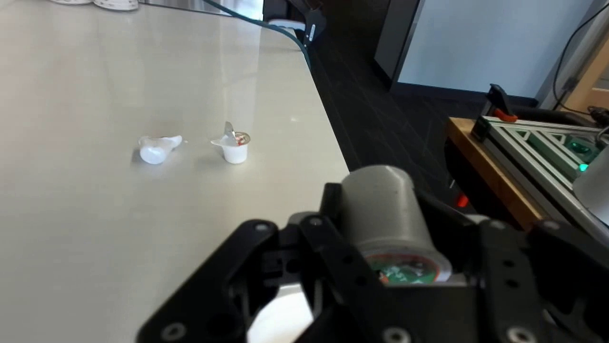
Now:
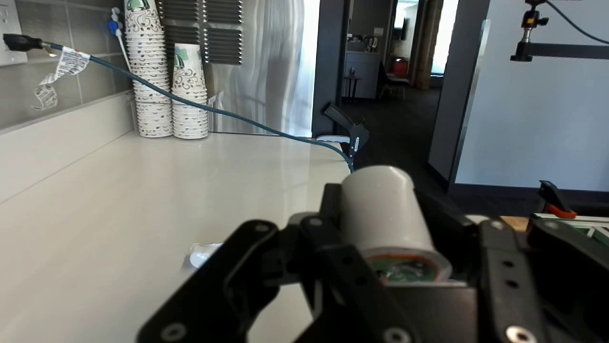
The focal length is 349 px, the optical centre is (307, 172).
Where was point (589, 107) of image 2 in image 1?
[532, 12]
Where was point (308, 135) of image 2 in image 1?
[259, 17]
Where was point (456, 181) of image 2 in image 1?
[399, 80]
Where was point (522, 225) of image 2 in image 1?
[468, 126]
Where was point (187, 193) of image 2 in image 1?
[121, 77]
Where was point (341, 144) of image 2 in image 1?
[296, 31]
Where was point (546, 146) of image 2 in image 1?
[486, 50]
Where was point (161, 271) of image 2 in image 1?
[104, 167]
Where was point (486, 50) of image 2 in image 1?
out of view
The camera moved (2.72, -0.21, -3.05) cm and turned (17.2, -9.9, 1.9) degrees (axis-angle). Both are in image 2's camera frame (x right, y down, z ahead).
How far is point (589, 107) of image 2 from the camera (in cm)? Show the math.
Same point in image 1: (532, 12)
Lens distortion: small
Without the rotation = (532, 12) rotated by (-17.2, 9.9, -1.9) degrees = (597, 106)
Disparity in x = 597 − 589 = 8 px, too small to triangulate
Depth ≈ 240.0 cm
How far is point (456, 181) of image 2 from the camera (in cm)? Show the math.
Same point in image 1: (399, 80)
Lens distortion: small
Without the rotation = (399, 80) rotated by (-17.2, 9.9, -1.9) degrees = (462, 181)
Disparity in x = 462 − 456 = 6 px, too small to triangulate
Depth ≈ 263.4 cm
